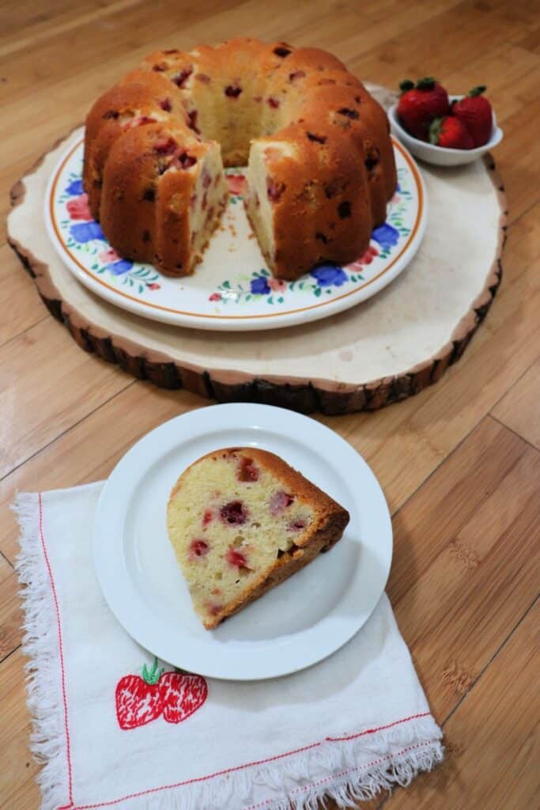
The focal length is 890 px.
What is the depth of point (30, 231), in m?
0.728
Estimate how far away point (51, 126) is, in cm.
86.1
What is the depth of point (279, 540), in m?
0.527
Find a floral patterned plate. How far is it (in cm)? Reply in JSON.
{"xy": [230, 261], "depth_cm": 69.3}
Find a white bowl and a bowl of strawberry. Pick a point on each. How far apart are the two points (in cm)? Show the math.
White bowl: pixel (442, 150), depth ≈ 76.1 cm
Bowl of strawberry: pixel (443, 123), depth ≈ 76.4 cm
Difference across the image ≈ 2.4 cm
Depth difference = 76.4 - 76.1 = 0.3 cm
Total distance = sqrt(difference across the image^2 + depth difference^2) = sqrt(2.4^2 + 0.3^2) = 2.4 cm
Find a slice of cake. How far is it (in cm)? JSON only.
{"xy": [246, 527], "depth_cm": 53.2}
